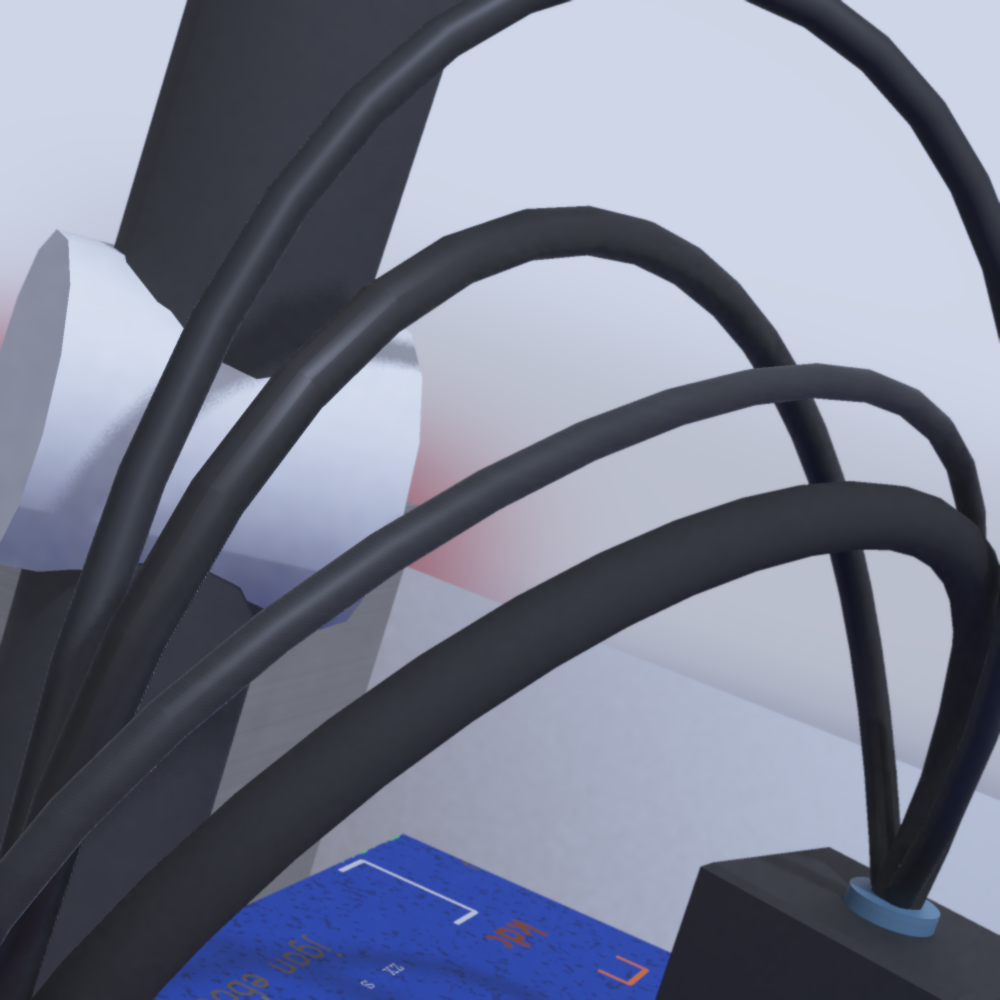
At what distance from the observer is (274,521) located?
17.35 inches

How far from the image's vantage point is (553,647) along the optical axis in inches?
13.21

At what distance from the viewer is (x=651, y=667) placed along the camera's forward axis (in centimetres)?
478.9

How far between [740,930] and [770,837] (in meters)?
3.25

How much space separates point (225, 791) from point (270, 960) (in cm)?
123.5

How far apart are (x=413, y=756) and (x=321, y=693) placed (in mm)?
1716

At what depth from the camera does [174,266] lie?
0.43 meters

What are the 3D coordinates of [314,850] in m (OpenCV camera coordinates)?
(-0.192, 0.363, 2.148)

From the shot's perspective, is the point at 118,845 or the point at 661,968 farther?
the point at 661,968

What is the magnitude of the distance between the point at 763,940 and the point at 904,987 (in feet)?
0.13

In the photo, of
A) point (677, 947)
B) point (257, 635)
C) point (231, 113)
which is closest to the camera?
point (257, 635)

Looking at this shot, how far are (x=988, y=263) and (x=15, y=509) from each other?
204 millimetres

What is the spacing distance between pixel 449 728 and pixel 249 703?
157.7 centimetres

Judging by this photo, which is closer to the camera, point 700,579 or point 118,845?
point 700,579

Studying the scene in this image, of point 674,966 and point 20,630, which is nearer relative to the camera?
point 20,630

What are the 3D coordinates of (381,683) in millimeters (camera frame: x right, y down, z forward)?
(-19, 29, 324)

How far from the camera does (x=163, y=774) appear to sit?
17.95 inches

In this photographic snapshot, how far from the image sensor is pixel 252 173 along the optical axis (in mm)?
425

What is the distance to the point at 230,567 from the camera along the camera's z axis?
446 mm

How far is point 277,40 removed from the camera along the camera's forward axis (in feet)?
1.38

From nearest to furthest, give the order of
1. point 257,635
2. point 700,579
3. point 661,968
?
point 257,635
point 700,579
point 661,968

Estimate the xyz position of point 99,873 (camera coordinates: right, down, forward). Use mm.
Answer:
(-88, 82, 455)

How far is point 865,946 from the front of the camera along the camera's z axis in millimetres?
507
